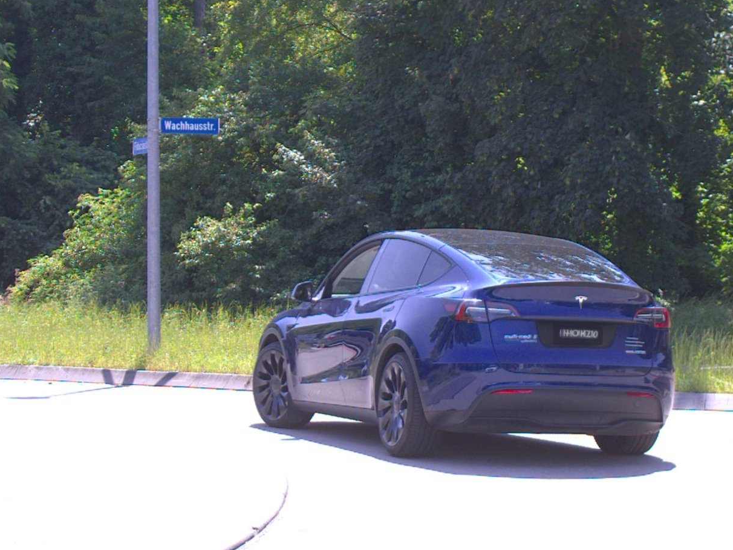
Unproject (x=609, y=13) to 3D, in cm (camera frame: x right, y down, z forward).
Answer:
(444, -476, 3807)

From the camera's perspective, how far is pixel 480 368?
528 inches

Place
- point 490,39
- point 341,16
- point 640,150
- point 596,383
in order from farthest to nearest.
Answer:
point 341,16 → point 490,39 → point 640,150 → point 596,383

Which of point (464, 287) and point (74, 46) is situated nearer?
point (464, 287)

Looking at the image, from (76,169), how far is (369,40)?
31.6ft

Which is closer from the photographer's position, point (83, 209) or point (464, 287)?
point (464, 287)

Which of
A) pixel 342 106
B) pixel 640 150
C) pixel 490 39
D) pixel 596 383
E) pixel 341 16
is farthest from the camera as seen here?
pixel 341 16

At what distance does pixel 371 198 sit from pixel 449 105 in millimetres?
2094

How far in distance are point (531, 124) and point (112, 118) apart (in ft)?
75.7

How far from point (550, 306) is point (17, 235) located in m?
35.8

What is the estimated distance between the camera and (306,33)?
143ft

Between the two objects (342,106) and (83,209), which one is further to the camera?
(83,209)

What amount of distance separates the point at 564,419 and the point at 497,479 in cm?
64

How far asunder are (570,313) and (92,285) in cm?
2632

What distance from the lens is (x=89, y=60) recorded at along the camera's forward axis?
2164 inches

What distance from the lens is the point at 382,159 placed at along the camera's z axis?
37343 millimetres

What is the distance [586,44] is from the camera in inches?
1294

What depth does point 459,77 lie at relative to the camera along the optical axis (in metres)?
36.3

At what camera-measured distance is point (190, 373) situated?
2441 cm

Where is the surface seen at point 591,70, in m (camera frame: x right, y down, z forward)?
(3.75, -3.38, 34.58)

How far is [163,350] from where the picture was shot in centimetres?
2529

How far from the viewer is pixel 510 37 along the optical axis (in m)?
35.5

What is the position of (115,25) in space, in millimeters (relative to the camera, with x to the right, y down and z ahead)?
(-6717, -6641, 55304)
